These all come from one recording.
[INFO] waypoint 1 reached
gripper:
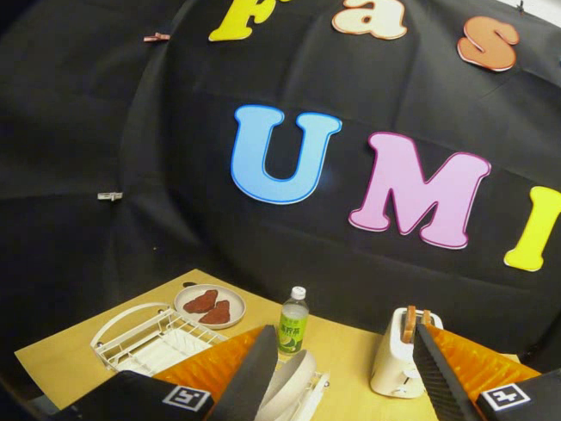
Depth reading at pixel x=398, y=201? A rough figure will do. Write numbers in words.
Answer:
seven hundred sixteen millimetres
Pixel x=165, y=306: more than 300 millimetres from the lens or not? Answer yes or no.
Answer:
yes
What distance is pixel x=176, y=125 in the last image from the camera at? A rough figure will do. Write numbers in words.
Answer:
nine hundred thirty-eight millimetres
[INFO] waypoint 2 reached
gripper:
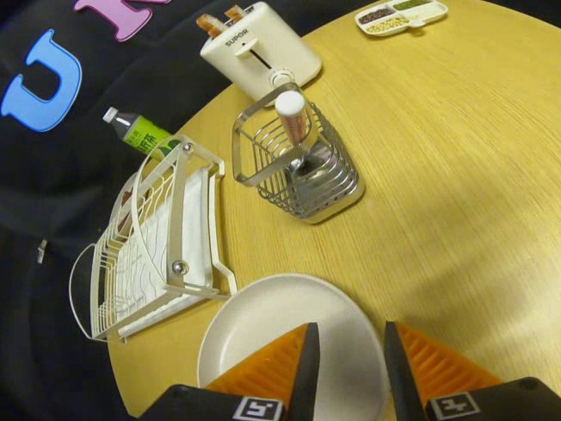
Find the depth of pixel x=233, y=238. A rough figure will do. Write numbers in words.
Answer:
three hundred forty-five millimetres
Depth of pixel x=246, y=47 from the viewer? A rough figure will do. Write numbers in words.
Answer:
three hundred fourteen millimetres
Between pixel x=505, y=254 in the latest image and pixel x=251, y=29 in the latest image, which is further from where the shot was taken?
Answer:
pixel x=251, y=29 in the latest image
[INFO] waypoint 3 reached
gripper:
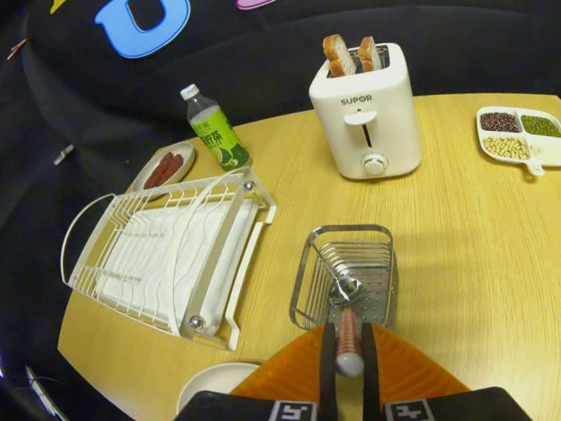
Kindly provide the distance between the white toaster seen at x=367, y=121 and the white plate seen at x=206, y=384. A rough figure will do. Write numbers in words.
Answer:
three hundred ninety-three millimetres
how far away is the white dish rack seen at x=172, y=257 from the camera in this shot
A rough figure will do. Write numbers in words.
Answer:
two hundred fifty-one millimetres
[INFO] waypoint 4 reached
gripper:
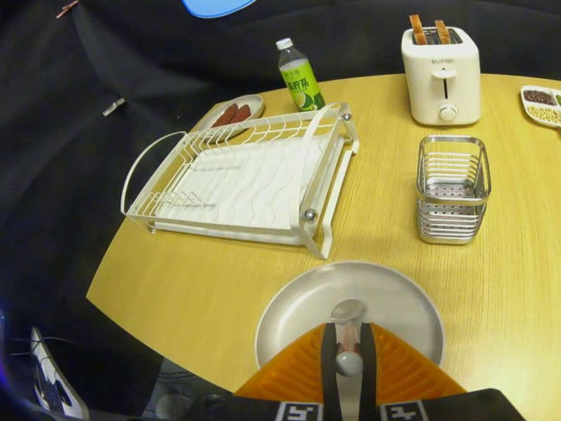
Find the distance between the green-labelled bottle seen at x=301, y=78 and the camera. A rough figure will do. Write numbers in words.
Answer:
four hundred ninety millimetres
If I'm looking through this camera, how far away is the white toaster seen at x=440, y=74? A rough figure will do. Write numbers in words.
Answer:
three hundred eighteen millimetres
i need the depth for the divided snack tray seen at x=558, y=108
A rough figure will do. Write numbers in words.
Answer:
two hundred ninety-four millimetres
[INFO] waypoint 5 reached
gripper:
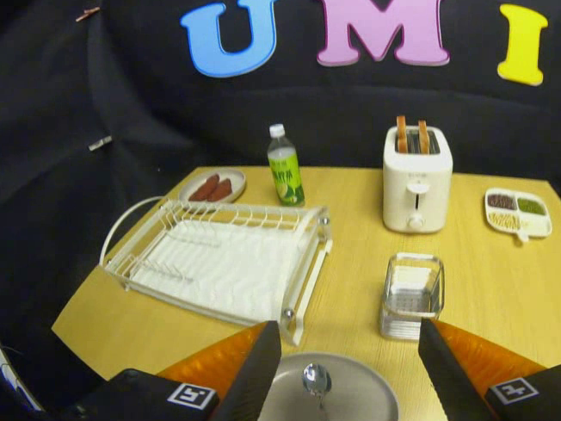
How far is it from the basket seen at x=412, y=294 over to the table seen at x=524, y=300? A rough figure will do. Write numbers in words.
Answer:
one hundred ninety-nine millimetres
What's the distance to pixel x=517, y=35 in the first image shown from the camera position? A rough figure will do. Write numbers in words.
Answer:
five hundred nine millimetres
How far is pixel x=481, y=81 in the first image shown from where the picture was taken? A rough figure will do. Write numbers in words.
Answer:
six hundred millimetres
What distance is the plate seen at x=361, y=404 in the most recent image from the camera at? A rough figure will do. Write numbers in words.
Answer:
two hundred fifty-two millimetres
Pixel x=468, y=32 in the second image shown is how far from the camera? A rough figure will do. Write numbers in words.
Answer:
two hundred forty-eight millimetres
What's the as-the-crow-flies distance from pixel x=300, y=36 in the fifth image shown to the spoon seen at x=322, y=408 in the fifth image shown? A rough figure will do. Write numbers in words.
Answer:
eight hundred eighty-two millimetres
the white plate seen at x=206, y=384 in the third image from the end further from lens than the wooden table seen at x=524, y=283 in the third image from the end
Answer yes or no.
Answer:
yes
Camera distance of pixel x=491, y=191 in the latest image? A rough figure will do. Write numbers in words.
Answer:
five hundred twenty-two millimetres
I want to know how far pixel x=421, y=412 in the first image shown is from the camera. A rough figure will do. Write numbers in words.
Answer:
three hundred eighty-one millimetres
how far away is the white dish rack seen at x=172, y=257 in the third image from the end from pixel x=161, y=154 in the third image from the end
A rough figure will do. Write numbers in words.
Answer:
five hundred eighty-nine millimetres
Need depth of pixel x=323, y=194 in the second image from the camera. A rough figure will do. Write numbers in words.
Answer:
two hundred twenty-eight millimetres
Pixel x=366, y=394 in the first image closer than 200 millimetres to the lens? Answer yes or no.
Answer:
no
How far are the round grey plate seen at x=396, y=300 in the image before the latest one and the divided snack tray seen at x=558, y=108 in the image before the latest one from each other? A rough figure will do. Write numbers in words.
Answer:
five hundred eleven millimetres
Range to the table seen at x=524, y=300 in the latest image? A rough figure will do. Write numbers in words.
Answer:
two hundred ninety-four millimetres
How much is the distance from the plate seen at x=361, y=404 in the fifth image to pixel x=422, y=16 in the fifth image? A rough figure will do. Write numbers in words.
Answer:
nine hundred ten millimetres
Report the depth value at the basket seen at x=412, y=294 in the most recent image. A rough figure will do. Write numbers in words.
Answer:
three hundred sixty millimetres
